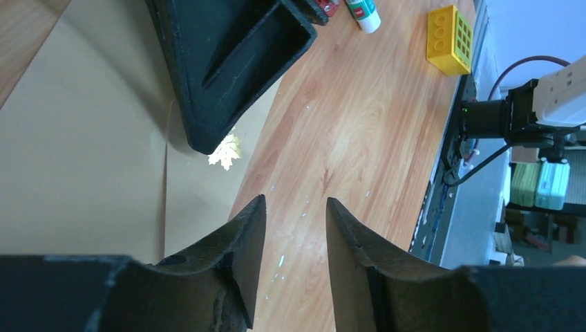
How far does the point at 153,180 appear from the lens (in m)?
0.15

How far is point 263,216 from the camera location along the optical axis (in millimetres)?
132

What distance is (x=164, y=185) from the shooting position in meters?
0.15

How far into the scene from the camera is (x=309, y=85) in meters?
0.23

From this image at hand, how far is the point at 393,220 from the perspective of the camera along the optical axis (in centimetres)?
34.9

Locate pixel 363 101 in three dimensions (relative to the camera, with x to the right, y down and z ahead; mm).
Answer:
(62, -65, 287)

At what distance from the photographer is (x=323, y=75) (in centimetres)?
24.1

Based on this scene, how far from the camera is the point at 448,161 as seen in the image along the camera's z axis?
46.4 centimetres

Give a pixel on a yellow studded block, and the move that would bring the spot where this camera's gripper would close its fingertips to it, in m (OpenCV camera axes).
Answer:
[451, 30], offset (0.196, -0.194, 0.226)

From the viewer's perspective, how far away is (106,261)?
0.03m

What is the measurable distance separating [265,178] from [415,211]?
27.1 cm

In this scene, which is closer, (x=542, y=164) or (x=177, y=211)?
(x=177, y=211)

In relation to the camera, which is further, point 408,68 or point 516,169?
point 516,169

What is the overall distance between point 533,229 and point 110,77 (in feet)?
20.81

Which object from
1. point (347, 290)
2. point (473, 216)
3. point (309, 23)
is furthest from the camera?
point (473, 216)

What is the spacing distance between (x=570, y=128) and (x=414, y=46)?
23.9 centimetres

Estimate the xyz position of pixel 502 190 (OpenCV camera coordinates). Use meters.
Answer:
(0.603, 0.064, 0.873)

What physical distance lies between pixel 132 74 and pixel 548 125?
48.1cm
